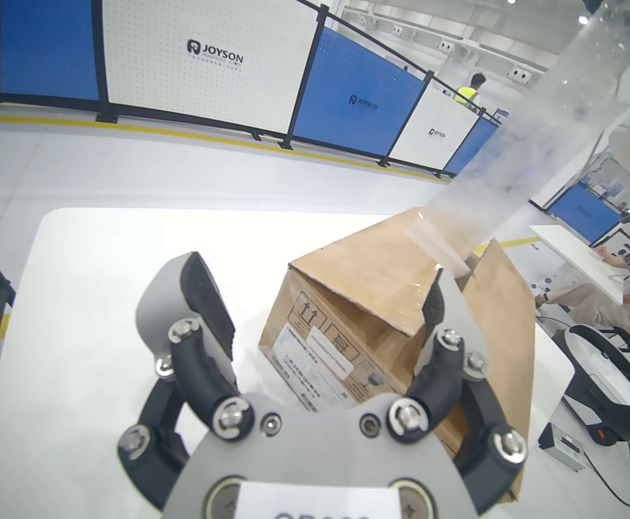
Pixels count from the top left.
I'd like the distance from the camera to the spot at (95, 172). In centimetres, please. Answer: The depth is 126 centimeters.
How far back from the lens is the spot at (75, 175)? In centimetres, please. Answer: Depth: 120 centimeters.
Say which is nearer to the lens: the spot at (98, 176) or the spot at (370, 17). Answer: Looks like the spot at (98, 176).
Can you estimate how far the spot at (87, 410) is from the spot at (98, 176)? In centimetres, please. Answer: About 160 centimeters apart.
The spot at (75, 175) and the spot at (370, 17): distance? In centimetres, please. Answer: It comes to 732 centimeters.
